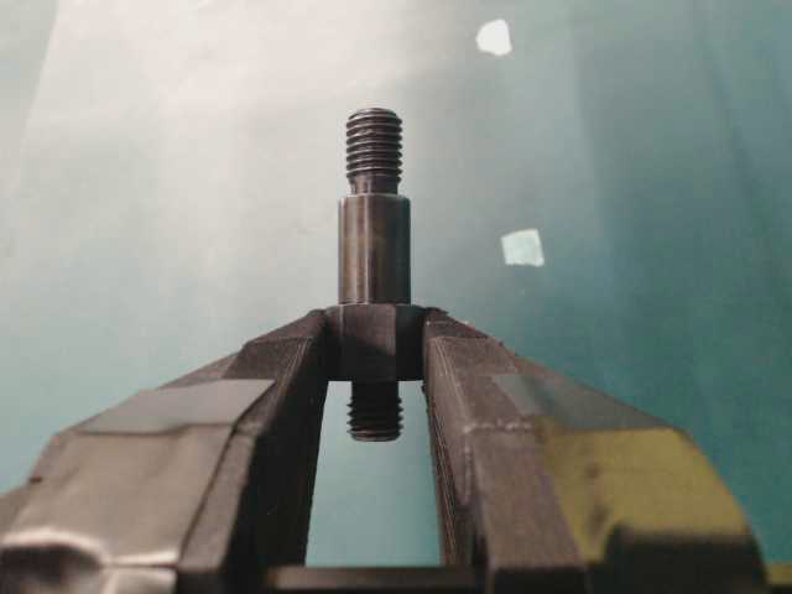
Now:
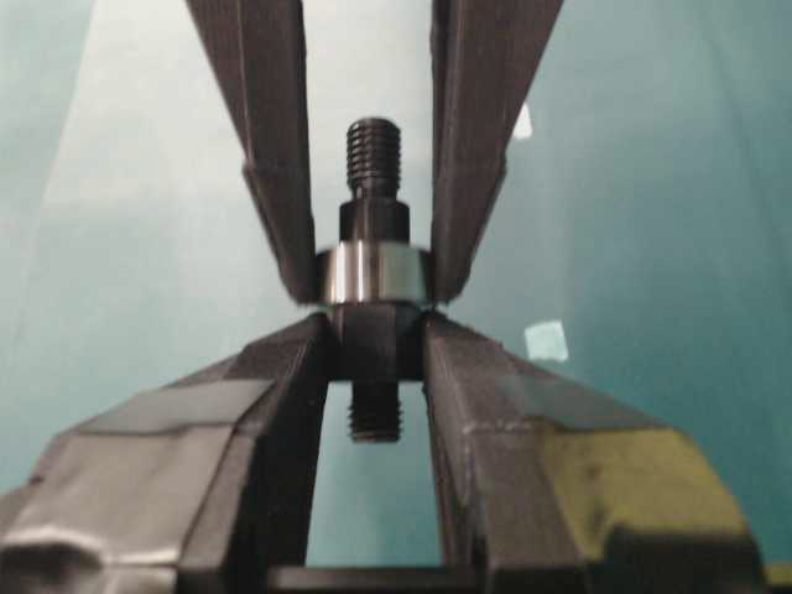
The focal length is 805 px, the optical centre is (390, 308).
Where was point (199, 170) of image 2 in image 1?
[183, 90]
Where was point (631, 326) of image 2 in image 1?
[604, 232]
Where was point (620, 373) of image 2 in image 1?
[593, 276]
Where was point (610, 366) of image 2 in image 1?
[584, 271]
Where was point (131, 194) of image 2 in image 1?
[116, 115]
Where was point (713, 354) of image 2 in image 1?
[682, 258]
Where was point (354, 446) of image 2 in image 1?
hidden
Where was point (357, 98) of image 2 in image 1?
[338, 18]
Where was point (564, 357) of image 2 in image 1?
[540, 262]
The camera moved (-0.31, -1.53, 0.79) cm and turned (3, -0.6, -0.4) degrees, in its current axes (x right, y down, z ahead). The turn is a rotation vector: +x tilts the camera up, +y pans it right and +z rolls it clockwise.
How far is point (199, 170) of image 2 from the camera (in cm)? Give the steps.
In image 1: (183, 90)
Lens distortion: small
Corrected for the turn = (183, 90) rotated by (-3, 0.6, 0.4) degrees = (196, 134)
Disparity in y = 134 − 170 = -36 px
Pixels from centre = 134 − 308 = -174 px
Depth = (focal length × move down − pixels from centre × move ahead) ÷ disparity = (805 × (-1.53) − (-174) × 0.79) ÷ (-36) = (-1231.65 − (-137.46)) ÷ (-36) = -1094.19 ÷ (-36) = 30.4 cm
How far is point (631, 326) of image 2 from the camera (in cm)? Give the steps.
In image 1: (604, 232)
Lens distortion: small
Corrected for the turn = (604, 232) rotated by (-3, 0.6, 0.4) degrees = (613, 276)
Disparity in y = 276 − 326 = -50 px
Pixels from centre = 276 − 308 = -32 px
Depth = (focal length × move down − pixels from centre × move ahead) ÷ disparity = (805 × (-1.53) − (-32) × 0.79) ÷ (-50) = (-1231.65 − (-25.28)) ÷ (-50) = -1206.37 ÷ (-50) = 24.1 cm
